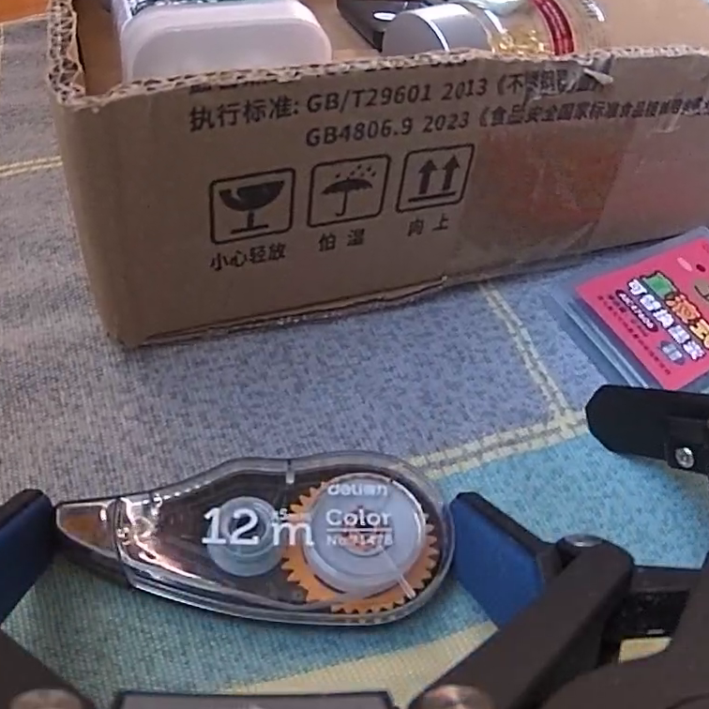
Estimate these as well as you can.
is the correction tape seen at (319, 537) less than 1 centimetre across
a) Yes
b) No
Answer:
b
Which direction on screen, down or up, brings the cardboard box seen at (231, 199) to the correction tape?
a) down
b) up
Answer:
a
